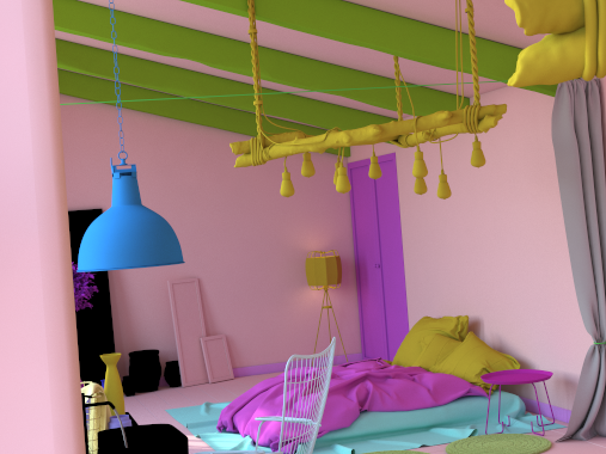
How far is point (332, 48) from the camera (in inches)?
362

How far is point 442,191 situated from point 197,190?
6.23 metres

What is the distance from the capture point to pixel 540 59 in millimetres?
2008

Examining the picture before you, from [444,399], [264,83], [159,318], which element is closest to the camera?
[444,399]

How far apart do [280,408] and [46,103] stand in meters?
8.44

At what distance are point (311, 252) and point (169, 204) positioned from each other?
1.91m

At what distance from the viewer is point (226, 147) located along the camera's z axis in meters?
13.3

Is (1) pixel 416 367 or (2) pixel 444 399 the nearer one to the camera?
(2) pixel 444 399

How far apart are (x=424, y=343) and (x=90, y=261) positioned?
5.72m

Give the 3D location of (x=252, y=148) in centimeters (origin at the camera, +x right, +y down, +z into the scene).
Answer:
(-35, -55, 746)

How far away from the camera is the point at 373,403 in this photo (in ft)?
29.5

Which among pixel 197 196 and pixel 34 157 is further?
pixel 197 196

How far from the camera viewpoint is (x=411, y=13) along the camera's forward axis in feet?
25.4

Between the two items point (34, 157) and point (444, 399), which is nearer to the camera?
point (34, 157)

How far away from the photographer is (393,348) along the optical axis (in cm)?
1268

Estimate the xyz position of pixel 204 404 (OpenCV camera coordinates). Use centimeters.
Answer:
(-102, 185, 1116)

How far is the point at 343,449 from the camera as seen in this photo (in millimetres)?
8352

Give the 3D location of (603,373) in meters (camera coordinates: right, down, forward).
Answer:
(2.29, 1.12, 8.03)

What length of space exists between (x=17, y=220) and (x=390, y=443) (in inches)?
316

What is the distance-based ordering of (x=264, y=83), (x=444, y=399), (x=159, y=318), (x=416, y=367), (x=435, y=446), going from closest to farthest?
(x=435, y=446) < (x=444, y=399) < (x=416, y=367) < (x=264, y=83) < (x=159, y=318)

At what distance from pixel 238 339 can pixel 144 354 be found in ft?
4.26

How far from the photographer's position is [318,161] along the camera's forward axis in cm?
1361

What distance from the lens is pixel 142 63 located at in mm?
11114
